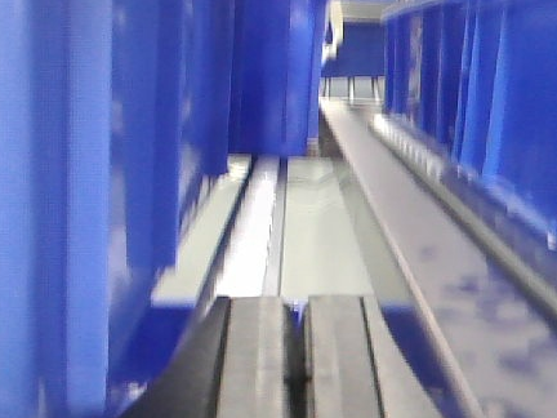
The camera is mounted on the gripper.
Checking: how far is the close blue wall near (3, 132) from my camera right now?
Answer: approximately 0.157 m
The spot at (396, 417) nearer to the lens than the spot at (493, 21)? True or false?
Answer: true
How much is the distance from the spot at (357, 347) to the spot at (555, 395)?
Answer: approximately 0.160 m
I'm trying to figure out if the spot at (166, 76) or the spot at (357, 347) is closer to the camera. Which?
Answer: the spot at (357, 347)
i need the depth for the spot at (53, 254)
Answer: approximately 0.182 m
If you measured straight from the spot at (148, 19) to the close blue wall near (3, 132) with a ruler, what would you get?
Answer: approximately 0.093 m
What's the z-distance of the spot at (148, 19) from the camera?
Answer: approximately 0.233 m
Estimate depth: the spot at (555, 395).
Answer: approximately 0.223 m
